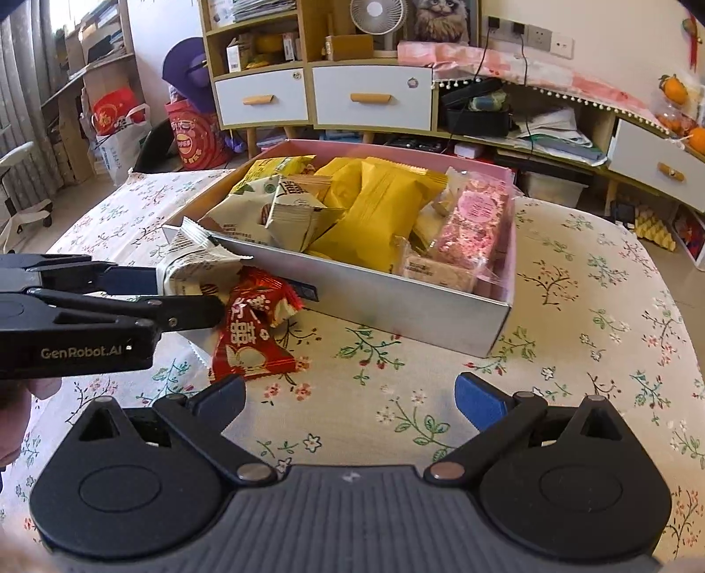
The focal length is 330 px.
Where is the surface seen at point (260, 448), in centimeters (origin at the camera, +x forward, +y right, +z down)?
(15.1, -4.5, 7.5)

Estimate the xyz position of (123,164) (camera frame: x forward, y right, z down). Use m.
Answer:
(1.260, -1.145, -0.685)

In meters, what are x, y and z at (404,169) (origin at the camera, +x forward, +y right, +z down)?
(0.245, 0.043, -0.104)

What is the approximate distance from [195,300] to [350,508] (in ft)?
0.426

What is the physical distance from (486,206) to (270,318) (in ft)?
0.523

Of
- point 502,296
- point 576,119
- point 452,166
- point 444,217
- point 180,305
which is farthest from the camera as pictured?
point 576,119

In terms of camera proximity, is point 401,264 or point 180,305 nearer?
point 180,305

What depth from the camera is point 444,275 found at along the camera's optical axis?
17.7 centimetres

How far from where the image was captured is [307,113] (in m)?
0.937

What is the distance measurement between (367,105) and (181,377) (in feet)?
3.084

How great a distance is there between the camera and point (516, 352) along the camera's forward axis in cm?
18.4

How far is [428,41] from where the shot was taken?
84.0 cm

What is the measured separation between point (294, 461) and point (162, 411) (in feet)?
0.299

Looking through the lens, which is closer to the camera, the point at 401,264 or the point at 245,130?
the point at 401,264

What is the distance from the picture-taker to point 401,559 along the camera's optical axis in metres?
0.036

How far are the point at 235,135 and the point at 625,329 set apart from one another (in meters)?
1.343

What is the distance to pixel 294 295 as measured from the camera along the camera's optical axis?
0.186 metres

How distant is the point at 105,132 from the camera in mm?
1115

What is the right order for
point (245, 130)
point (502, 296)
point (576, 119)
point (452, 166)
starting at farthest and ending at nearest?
1. point (245, 130)
2. point (576, 119)
3. point (452, 166)
4. point (502, 296)

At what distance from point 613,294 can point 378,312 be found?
0.209m

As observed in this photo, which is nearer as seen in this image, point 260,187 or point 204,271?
point 204,271

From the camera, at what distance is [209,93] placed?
100.9 centimetres

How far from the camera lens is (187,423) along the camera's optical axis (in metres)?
0.070
